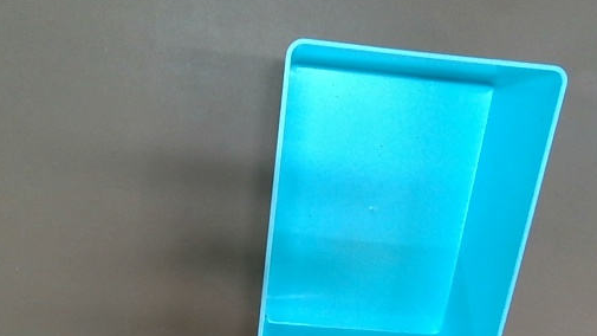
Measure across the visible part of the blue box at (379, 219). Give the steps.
Physical size: about 25.4 cm
Edge pixels: (271, 208), (526, 235)
Size in pixels = sqrt((526 - 271)^2 + (235 - 208)^2) = 256 px
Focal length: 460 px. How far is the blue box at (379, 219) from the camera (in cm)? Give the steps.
Depth = focal length * physical size / size in pixels = 460 * 25.4 / 256 = 45.6 cm
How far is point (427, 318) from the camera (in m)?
0.552
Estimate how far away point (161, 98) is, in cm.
47.9
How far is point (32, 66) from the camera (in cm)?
46.6
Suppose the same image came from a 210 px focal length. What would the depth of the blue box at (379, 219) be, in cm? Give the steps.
Depth = focal length * physical size / size in pixels = 210 * 25.4 / 256 = 20.8 cm
